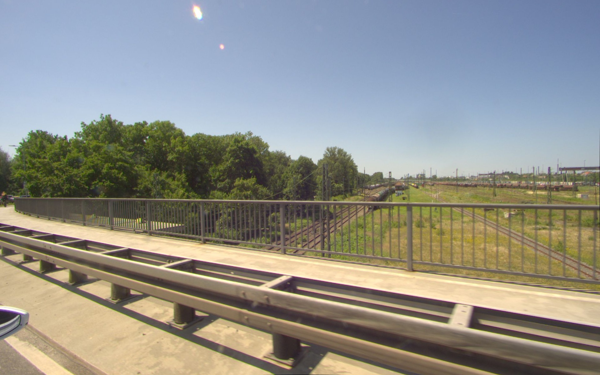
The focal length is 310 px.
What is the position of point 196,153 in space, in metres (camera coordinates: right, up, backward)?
(-25.98, 9.45, -76.86)

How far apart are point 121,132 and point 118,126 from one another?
1.23 metres

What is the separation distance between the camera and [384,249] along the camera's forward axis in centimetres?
4137

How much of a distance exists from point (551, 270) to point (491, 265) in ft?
17.3

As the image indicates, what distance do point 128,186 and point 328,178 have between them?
148 ft

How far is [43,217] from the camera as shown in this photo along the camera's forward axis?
14843 millimetres

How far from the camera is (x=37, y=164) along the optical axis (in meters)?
42.6

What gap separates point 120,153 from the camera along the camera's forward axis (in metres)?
51.7

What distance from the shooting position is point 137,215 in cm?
898

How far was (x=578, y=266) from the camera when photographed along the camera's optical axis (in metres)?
35.0

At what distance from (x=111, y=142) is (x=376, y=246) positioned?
183 feet

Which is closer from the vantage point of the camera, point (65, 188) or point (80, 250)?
point (80, 250)

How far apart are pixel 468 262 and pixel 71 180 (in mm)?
51370

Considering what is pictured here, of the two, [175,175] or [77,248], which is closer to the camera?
[77,248]

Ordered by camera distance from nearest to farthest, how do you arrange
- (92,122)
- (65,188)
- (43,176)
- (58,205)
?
1. (58,205)
2. (65,188)
3. (43,176)
4. (92,122)

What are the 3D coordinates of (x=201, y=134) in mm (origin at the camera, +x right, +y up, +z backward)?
(-25432, 14349, -78482)

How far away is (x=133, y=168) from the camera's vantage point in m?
54.0

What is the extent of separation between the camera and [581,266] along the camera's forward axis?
34.7 metres

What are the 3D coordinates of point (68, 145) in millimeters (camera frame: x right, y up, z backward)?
(-35439, 7088, -46975)

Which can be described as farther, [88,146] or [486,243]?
[88,146]

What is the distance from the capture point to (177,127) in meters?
71.9

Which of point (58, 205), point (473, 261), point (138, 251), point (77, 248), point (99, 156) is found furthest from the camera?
point (99, 156)

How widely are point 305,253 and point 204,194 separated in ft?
127
